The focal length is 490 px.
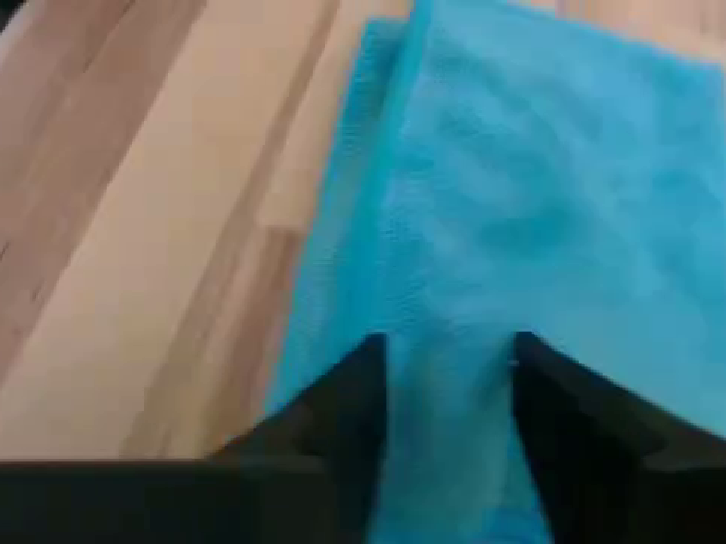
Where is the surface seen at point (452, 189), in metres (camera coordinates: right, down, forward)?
(0.024, -0.022, 0.129)

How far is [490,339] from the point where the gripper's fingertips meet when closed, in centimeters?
1.3

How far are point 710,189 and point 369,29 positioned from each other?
0.13 m

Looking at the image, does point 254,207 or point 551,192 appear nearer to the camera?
point 551,192

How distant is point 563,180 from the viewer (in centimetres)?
13.4

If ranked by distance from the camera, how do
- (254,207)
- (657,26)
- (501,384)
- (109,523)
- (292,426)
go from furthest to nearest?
(657,26)
(254,207)
(501,384)
(292,426)
(109,523)

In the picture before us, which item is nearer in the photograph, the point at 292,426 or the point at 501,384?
the point at 292,426

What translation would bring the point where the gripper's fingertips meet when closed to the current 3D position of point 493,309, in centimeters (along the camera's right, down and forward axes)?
(1.2, -1.0, 1.1)

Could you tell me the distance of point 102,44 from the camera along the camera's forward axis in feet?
0.59

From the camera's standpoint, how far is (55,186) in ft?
0.52

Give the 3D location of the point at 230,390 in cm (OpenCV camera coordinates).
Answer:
(-3.8, 3.4, 14.5)

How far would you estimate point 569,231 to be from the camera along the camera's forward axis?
12.9 cm

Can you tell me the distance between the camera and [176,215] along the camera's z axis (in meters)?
0.16

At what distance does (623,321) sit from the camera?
4.87 inches

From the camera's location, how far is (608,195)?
0.445 feet

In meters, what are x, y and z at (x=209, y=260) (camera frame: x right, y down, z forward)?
(-0.047, -0.003, 0.158)

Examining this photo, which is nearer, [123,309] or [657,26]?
[123,309]

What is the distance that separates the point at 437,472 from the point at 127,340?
0.10 metres

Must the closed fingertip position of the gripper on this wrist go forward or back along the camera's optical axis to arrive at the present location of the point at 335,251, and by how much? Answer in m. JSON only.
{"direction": "forward", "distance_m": 0.026}

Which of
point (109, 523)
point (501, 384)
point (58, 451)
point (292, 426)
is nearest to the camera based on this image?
point (109, 523)

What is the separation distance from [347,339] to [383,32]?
0.393 feet

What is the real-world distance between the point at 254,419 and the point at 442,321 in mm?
64

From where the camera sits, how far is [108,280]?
15.1 cm

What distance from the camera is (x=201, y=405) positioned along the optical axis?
0.469ft

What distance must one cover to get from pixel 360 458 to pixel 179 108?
0.15 meters

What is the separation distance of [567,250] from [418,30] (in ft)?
0.27

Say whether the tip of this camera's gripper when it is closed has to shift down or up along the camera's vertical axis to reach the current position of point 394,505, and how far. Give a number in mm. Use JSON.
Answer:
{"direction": "down", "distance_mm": 30}
